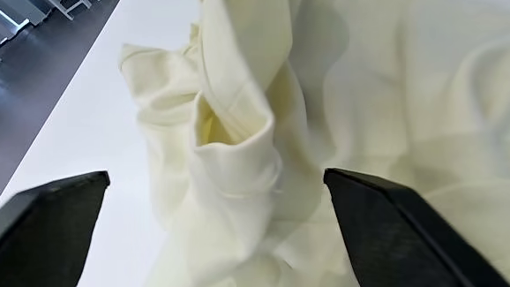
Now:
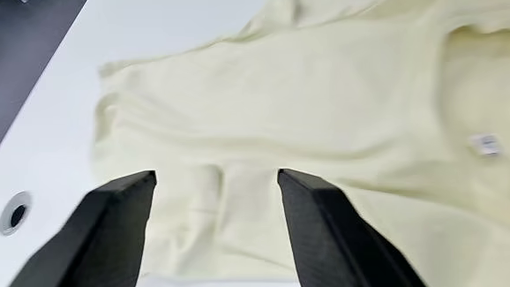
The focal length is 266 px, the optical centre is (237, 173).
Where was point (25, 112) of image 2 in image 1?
[61, 106]
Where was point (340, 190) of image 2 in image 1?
on the gripper
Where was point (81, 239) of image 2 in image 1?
on the gripper
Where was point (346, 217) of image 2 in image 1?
on the gripper
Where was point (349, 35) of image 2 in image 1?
out of view
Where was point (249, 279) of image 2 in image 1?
out of view
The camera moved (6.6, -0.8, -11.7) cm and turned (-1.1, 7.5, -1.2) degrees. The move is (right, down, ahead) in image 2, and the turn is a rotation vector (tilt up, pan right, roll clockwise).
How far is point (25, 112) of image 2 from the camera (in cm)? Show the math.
In image 1: (61, 106)
Lens distortion: small
Without the rotation = (61, 106) rotated by (1.1, -7.5, 1.2) degrees = (6, 89)
Parallax in y = 89 - 112 = -23 px
Pixels from centre = 89 - 173 = -84 px
Depth = (focal length · move down - pixels from centre · move ahead) / parallax = (266 · (-0.8) - (-84) · (-11.7)) / (-23) = (-212.8 - 982.8) / (-23) = -1195.6 / (-23) = 52.0 cm
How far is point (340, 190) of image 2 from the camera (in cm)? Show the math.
In image 1: it moves with the camera, so can't triangulate
Depth ≈ 7.3 cm
